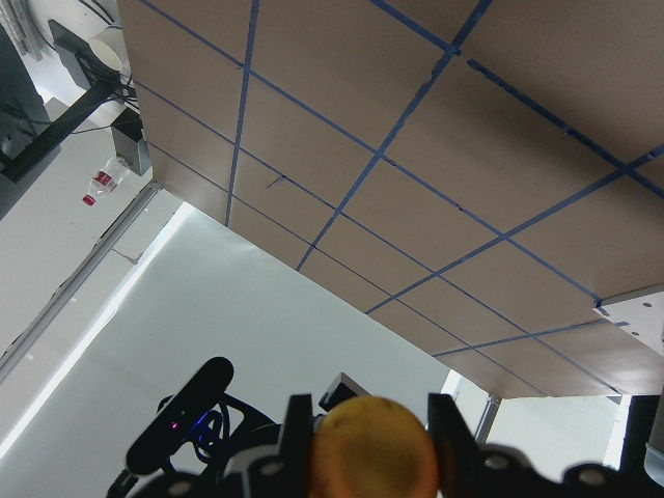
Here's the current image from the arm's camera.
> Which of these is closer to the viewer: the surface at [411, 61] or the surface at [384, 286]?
the surface at [411, 61]
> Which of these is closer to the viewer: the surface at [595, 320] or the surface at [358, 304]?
the surface at [595, 320]
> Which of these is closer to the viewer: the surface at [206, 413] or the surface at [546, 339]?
the surface at [206, 413]
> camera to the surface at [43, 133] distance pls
approximately 1.056 m
